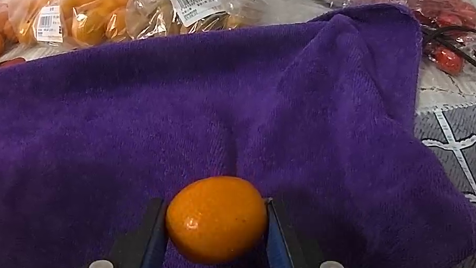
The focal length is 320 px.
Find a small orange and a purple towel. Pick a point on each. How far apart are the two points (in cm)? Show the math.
Small orange: pixel (217, 218), depth ~ 10.0 cm
Purple towel: pixel (55, 151), depth ~ 18.9 cm
Gap across the image ~ 10.5 cm
Depth gap = 18.9 - 10.0 = 8.9 cm
Distance = sqrt(gap across the image**2 + depth gap**2) = sqrt(10.5**2 + 8.9**2) = 13.8 cm
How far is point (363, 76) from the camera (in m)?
0.150
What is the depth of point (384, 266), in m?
0.097
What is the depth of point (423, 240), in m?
0.087
